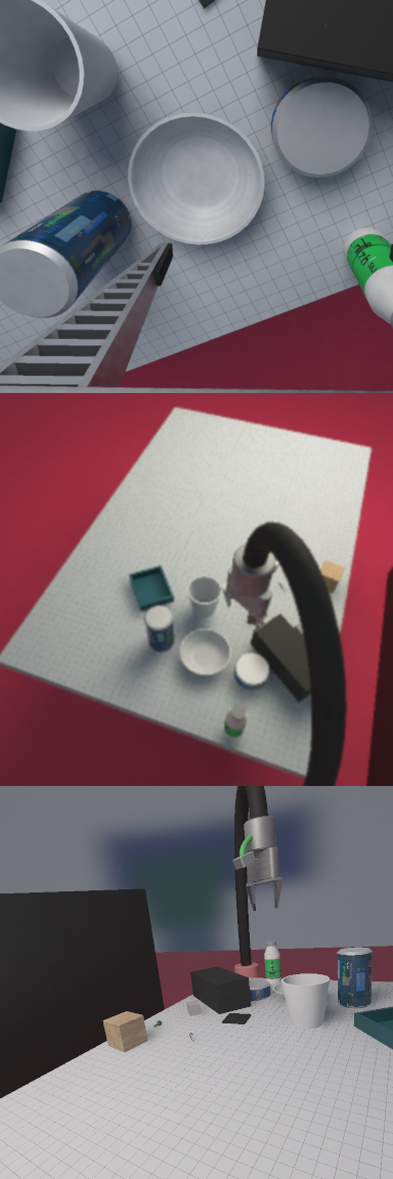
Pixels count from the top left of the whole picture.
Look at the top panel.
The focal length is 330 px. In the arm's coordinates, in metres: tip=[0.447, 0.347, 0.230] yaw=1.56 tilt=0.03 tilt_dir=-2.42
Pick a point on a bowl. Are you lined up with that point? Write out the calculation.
Bowl: at (195, 179)
Going straight down, the gripper lands at: (264, 138)
Gap right in the image ≈ -0.068 m
Gap up in the image ≈ -0.041 m
Image right, in the arm's axes = (cos(yaw), sin(yaw)) = (cos(1.56), sin(1.56)) = (0.011, 1.000)
Image up, in the arm's axes = (-sin(yaw), cos(yaw)) = (-1.000, 0.011)
Move = gap right · image right + gap up · image up = -0.068 · (0.011, 1.000) + (-0.041) · (-1.000, 0.011) = (0.040, -0.068) m
New position = tip + move = (0.447, 0.347) + (0.040, -0.068) = (0.487, 0.279) m
Distance to move = √(0.040² + (-0.068)²) = 0.079 m
Lined up (within 0.02 m)? 0.079 ≥ 0.02, so no
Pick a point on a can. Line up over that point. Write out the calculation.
Can: at (321, 126)
Going straight down, the gripper lands at: (264, 138)
Gap right in the image ≈ 0.047 m
Gap up in the image ≈ 0.016 m
Image right, in the arm's axes = (cos(yaw), sin(yaw)) = (cos(1.56), sin(1.56)) = (0.011, 1.000)
Image up, in the arm's axes = (-sin(yaw), cos(yaw)) = (-1.000, 0.011)
Move = gap right · image right + gap up · image up = 0.047 · (0.011, 1.000) + 0.016 · (-1.000, 0.011) = (-0.015, 0.047) m
New position = tip + move = (0.447, 0.347) + (-0.015, 0.047) = (0.432, 0.394) m
Distance to move = √((-0.015)² + 0.047²) = 0.049 m
Lined up already (within 0.02 m)? 0.049 ≥ 0.02, so no
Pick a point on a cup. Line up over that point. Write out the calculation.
Cup: at (29, 63)
Going straight down, the gripper lands at: (264, 138)
Gap right in the image ≈ -0.198 m
Gap up in the image ≈ 0.067 m
Image right, in the arm's axes = (cos(yaw), sin(yaw)) = (cos(1.56), sin(1.56)) = (0.011, 1.000)
Image up, in the arm's axes = (-sin(yaw), cos(yaw)) = (-1.000, 0.011)
Move = gap right · image right + gap up · image up = -0.198 · (0.011, 1.000) + 0.067 · (-1.000, 0.011) = (-0.069, -0.197) m
New position = tip + move = (0.447, 0.347) + (-0.069, -0.197) = (0.378, 0.150) m
Distance to move = √((-0.069)² + (-0.197)²) = 0.209 m
Lined up already (within 0.02 m)? 0.209 ≥ 0.02, so no
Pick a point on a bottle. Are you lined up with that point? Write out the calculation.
Bottle: at (389, 289)
Going straight down, the gripper lands at: (264, 138)
Gap right in the image ≈ 0.096 m
Gap up in the image ≈ -0.101 m
Image right, in the arm's axes = (cos(yaw), sin(yaw)) = (cos(1.56), sin(1.56)) = (0.011, 1.000)
Image up, in the arm's axes = (-sin(yaw), cos(yaw)) = (-1.000, 0.011)
Move = gap right · image right + gap up · image up = 0.096 · (0.011, 1.000) + (-0.101) · (-1.000, 0.011) = (0.102, 0.095) m
New position = tip + move = (0.447, 0.347) + (0.102, 0.095) = (0.549, 0.442) m
Distance to move = √(0.102² + 0.095²) = 0.139 m
Lined up (within 0.02 m)? 0.139 ≥ 0.02, so no
